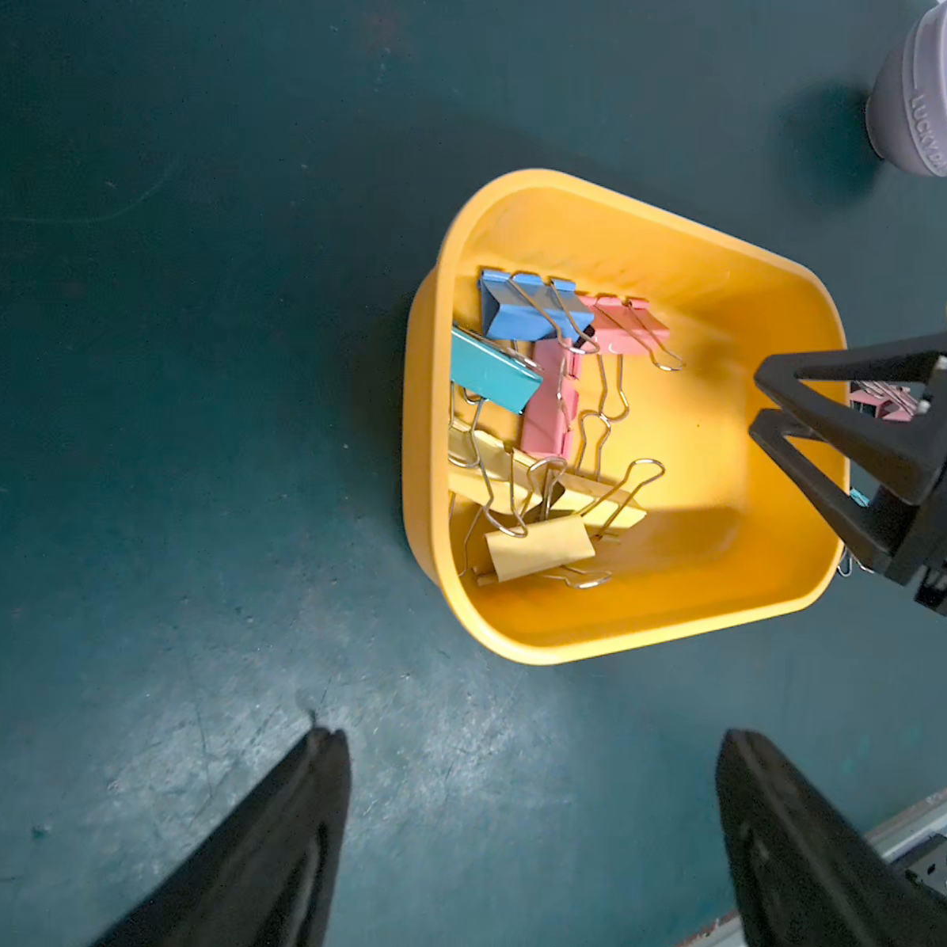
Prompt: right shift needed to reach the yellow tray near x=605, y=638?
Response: yes

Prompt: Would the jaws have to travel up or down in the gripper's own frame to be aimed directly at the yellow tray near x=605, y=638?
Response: In gripper coordinates, the vertical direction toward the yellow tray near x=605, y=638 is down.

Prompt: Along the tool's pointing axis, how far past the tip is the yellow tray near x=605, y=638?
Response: The forward offset of the yellow tray near x=605, y=638 from the gripper's fingertips along the approach axis is 8.2 cm.

